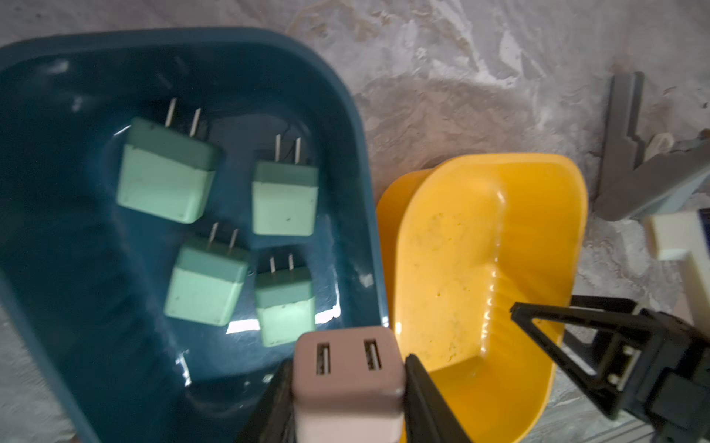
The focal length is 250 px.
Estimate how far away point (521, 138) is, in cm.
23.2
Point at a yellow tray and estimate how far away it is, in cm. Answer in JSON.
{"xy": [482, 220], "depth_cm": 23.9}
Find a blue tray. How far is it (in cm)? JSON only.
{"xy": [151, 377], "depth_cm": 16.9}
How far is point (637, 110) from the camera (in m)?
0.243
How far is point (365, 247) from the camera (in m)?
0.147
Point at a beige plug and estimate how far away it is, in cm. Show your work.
Position in the image: (348, 366)
Edge pixels: (291, 384), (405, 384)
Apparent span = 405 - 291 = 114 px
Actual span ~ 3.4 cm
Depth = focal length * actual span / apparent span = 250 * 3.4 / 114 = 7.5 cm
